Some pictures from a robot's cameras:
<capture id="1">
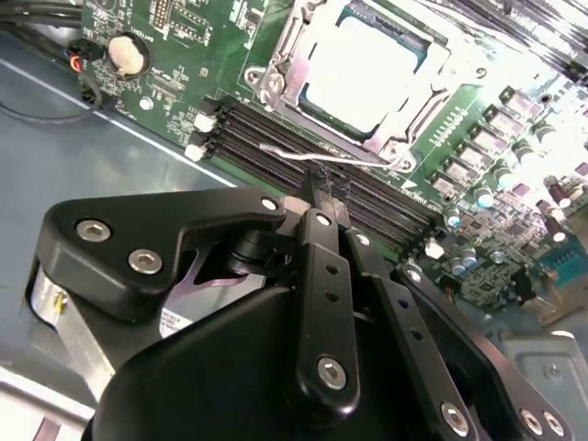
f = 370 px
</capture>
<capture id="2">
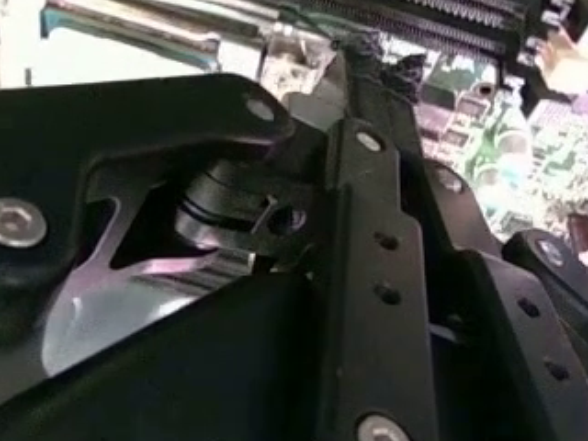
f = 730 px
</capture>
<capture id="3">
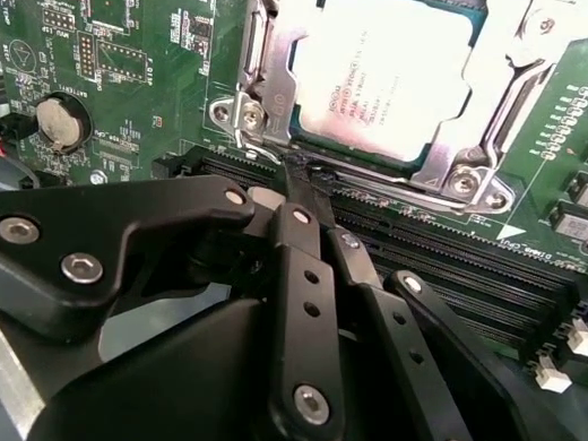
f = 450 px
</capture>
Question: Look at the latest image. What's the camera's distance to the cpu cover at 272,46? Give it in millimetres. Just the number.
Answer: 131

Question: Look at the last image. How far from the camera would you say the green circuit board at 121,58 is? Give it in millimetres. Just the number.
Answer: 153

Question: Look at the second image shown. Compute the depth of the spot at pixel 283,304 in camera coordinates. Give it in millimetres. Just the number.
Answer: 85

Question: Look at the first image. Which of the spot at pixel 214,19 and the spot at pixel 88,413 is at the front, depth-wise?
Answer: spot at pixel 88,413

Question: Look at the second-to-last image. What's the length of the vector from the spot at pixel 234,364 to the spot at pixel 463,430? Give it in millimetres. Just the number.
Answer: 26

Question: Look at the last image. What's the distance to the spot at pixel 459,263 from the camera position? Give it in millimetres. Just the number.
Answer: 158

